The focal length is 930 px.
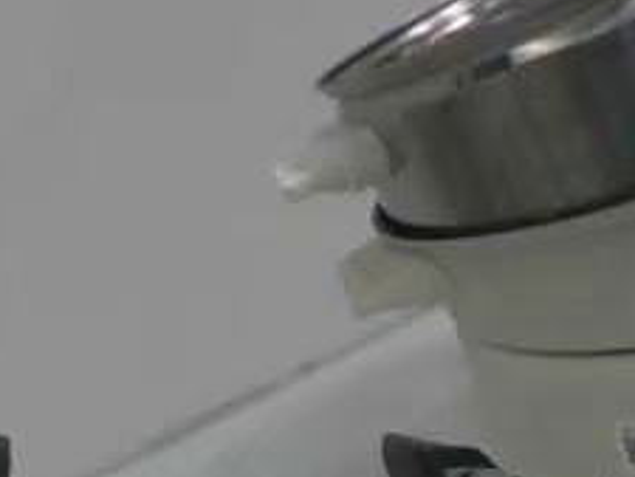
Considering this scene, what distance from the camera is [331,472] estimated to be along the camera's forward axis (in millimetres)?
570

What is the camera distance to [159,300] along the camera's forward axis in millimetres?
722

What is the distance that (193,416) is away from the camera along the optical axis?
2.441 feet

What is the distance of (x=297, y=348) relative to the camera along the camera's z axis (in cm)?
75.1

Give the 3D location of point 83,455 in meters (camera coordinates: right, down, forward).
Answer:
(-0.190, 0.176, 0.732)

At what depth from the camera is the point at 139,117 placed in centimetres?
69.5

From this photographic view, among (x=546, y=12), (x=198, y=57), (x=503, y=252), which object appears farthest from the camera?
(x=198, y=57)

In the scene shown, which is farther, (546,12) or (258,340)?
(258,340)

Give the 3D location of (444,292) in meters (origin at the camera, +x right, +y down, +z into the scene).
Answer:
(0.051, 0.022, 0.404)

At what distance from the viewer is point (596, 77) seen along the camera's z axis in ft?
1.030

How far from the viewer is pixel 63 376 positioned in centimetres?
71.7

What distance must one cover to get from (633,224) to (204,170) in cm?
43.1

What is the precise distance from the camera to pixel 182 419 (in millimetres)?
743

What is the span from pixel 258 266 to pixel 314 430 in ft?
0.496

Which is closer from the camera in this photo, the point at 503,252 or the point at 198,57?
the point at 503,252

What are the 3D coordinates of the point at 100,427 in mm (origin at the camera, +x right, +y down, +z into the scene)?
(-176, 152, 731)

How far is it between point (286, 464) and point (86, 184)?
259 millimetres

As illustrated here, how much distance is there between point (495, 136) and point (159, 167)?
407 millimetres

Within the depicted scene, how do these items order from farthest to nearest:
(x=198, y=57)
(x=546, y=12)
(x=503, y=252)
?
(x=198, y=57), (x=503, y=252), (x=546, y=12)

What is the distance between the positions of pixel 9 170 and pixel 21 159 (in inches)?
0.49

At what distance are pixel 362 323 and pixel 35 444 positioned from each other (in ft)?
0.920

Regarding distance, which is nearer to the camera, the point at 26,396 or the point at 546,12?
the point at 546,12

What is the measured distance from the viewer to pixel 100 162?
69.5 cm
